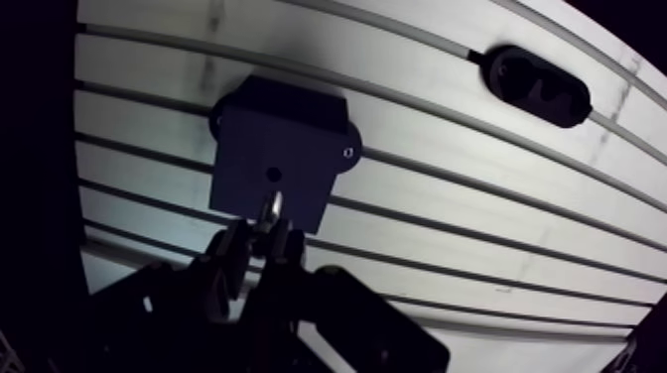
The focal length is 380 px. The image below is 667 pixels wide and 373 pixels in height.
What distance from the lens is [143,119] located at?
0.281 meters

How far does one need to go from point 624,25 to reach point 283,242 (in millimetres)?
325

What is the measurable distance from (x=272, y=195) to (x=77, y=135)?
0.228 metres

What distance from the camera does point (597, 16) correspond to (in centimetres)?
22.7

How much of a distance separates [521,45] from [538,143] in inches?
3.46

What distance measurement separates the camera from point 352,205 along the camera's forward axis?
0.329 m

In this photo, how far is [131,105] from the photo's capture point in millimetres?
275

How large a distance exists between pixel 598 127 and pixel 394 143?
0.194m

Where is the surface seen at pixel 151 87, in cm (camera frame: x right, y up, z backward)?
(-14.0, 8.6, -26.7)

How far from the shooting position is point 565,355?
45.1 cm

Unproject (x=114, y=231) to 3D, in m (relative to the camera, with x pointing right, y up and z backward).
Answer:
(-0.222, -0.036, -0.348)

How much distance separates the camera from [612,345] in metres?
0.449

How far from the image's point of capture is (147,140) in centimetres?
29.2

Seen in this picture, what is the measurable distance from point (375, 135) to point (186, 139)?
0.152 meters

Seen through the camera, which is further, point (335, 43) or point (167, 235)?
point (167, 235)

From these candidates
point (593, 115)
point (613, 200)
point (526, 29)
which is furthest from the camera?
point (613, 200)

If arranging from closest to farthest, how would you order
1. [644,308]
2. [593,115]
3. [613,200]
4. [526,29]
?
1. [526,29]
2. [593,115]
3. [613,200]
4. [644,308]

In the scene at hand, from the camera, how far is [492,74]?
0.822 ft

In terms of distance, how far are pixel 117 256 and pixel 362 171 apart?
268mm

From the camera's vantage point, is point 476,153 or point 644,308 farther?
point 644,308

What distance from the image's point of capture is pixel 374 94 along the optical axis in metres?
0.276

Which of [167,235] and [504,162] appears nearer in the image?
[504,162]

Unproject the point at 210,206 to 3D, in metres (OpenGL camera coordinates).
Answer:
(-0.078, -0.007, -0.242)
